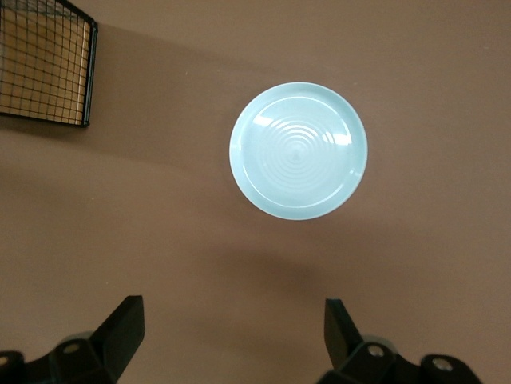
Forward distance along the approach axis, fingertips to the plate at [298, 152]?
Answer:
27.8 cm
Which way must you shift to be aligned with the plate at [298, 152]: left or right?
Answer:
right
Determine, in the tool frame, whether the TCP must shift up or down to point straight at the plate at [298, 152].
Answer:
up
